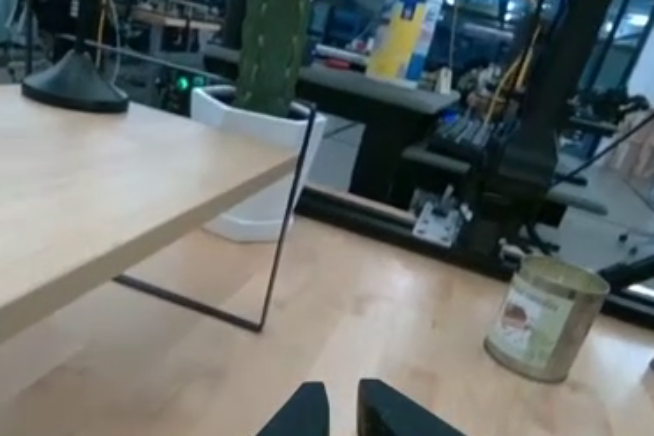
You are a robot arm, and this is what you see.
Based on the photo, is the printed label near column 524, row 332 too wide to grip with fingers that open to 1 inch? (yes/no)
yes
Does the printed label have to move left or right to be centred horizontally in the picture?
left
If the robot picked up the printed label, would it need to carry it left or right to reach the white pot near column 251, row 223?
left
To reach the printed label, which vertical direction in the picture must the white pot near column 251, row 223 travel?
down
